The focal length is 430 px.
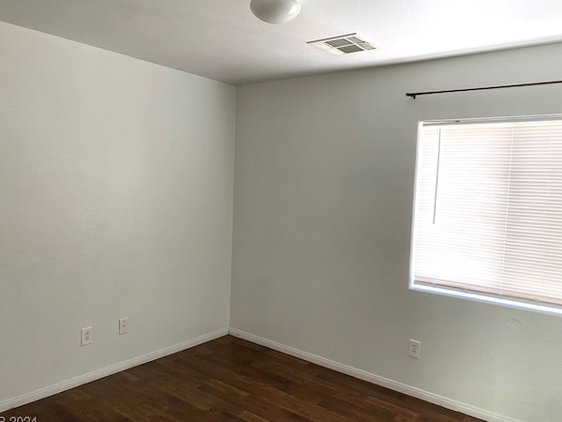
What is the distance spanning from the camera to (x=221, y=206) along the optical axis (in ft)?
13.4

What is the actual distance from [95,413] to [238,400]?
36.0 inches

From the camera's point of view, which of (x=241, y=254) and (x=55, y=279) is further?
(x=241, y=254)

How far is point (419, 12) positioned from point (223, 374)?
2.79 meters

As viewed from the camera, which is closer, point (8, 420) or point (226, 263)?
point (8, 420)

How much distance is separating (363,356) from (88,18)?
2.96 meters

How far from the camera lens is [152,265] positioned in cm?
351

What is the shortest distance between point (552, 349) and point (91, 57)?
3504mm

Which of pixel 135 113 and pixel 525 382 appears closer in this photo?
pixel 525 382

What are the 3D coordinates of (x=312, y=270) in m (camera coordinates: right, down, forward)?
(0.26, 0.50, 3.66)

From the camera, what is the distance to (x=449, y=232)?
3.03 m

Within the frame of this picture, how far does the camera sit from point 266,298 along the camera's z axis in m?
3.96

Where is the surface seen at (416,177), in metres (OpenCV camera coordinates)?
(0.96, -0.24, 3.10)

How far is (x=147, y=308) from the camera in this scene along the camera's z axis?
351 centimetres

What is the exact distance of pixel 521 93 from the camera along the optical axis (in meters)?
2.69

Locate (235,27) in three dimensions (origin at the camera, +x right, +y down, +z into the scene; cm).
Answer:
(-26, -104, 246)

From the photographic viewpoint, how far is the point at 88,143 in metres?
3.00

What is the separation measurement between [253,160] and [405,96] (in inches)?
58.6

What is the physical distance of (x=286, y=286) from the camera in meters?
3.82

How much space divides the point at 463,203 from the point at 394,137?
2.19 ft

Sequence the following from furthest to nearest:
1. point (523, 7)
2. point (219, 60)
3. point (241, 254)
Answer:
point (241, 254)
point (219, 60)
point (523, 7)

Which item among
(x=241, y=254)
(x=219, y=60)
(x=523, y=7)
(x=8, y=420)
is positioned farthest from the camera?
(x=241, y=254)

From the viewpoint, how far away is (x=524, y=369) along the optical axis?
8.94 feet
